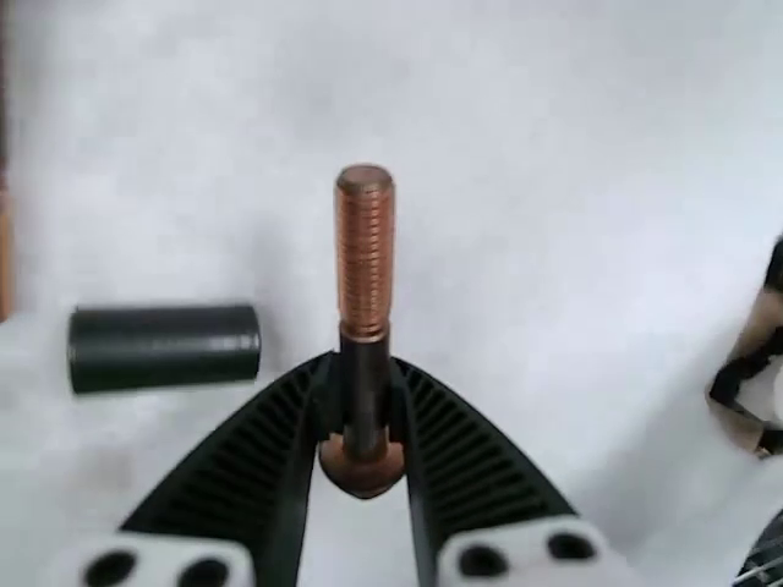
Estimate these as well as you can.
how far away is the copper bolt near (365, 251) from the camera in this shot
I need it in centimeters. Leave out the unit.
9.8
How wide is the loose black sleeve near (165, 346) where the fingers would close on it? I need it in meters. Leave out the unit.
0.017
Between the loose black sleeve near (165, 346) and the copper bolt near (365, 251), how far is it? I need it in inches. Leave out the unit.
1.9
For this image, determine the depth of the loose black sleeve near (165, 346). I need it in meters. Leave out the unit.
0.113
